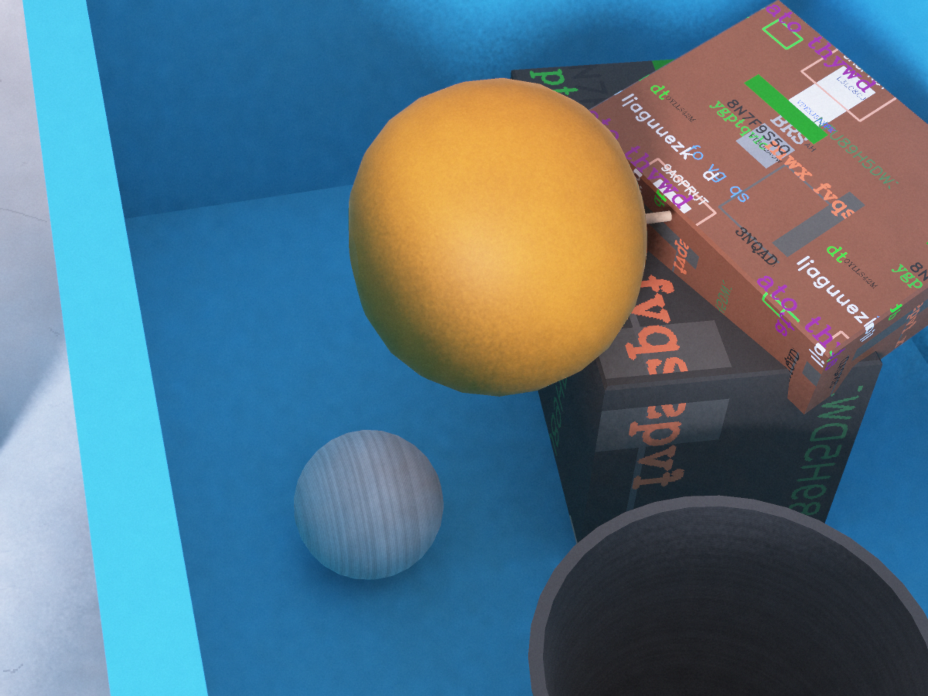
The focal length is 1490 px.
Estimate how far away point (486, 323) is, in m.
0.326
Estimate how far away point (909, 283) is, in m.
0.360
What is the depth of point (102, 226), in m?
0.254
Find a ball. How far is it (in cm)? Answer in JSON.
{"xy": [368, 504], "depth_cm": 37.8}
